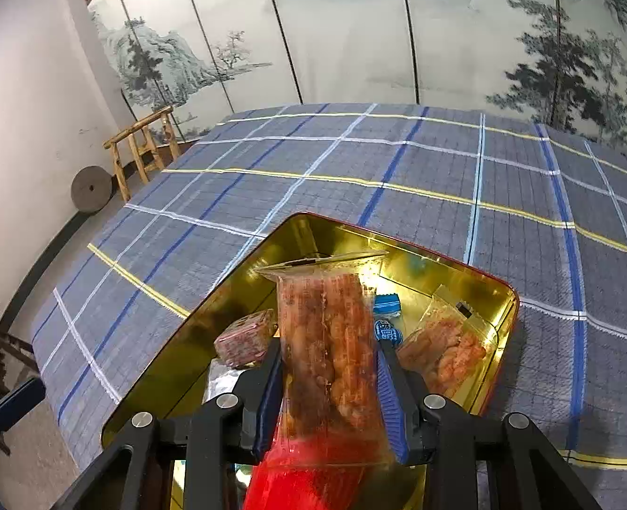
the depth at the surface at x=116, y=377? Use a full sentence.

The z-distance from the camera to the surface at x=116, y=377 is 0.216m.

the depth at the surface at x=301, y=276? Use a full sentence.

The z-distance from the camera to the surface at x=301, y=276 is 0.133m.

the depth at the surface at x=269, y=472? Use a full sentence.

The z-distance from the camera to the surface at x=269, y=472 is 0.115m.

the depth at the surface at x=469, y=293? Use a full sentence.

The z-distance from the camera to the surface at x=469, y=293 is 0.162m.

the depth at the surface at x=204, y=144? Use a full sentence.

The z-distance from the camera to the surface at x=204, y=144 is 0.577m.

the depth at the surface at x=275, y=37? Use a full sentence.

The z-distance from the camera to the surface at x=275, y=37 is 0.946m.

